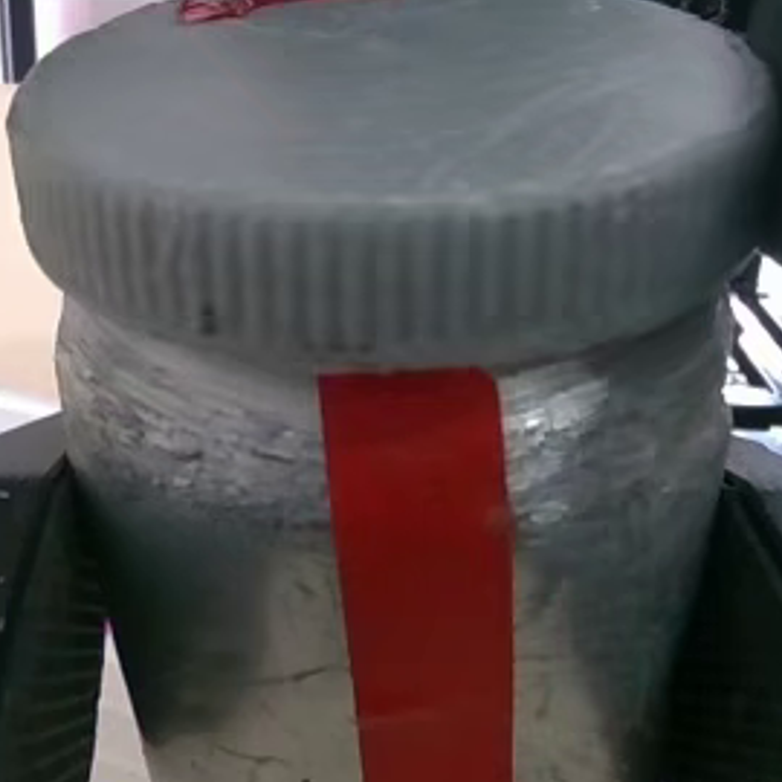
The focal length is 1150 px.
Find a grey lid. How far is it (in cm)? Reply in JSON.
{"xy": [461, 172], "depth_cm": 5.9}
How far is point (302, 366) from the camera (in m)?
0.061
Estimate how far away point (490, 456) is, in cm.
6.2
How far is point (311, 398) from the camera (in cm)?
6.2
